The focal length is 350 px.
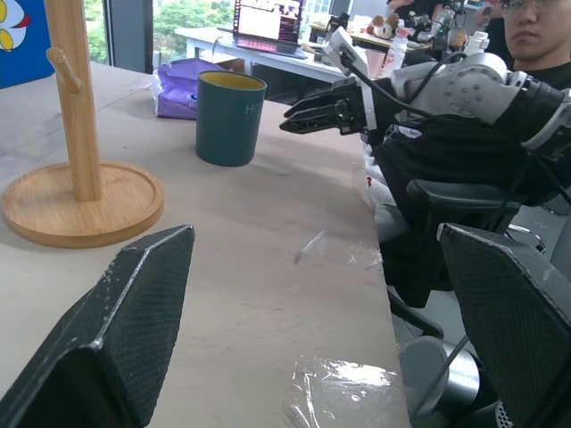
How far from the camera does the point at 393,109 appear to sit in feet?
1.264

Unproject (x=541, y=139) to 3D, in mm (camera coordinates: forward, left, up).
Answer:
(342, -251, 76)

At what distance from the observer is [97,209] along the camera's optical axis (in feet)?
0.937

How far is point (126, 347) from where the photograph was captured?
0.199 ft

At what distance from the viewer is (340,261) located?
1.003 ft

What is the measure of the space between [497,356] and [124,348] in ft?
0.245

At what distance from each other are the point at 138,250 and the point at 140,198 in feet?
0.845

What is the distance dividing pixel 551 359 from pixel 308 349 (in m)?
0.179

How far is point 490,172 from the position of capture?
2.701ft

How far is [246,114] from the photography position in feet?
1.241

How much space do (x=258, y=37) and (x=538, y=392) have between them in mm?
1450

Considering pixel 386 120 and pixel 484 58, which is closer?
pixel 484 58

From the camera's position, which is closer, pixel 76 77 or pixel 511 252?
pixel 511 252

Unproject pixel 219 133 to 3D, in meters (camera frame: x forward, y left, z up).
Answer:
(0.386, 0.072, 0.091)

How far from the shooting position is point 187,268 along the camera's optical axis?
0.095 metres

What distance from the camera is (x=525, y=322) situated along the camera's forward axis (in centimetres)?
6.6
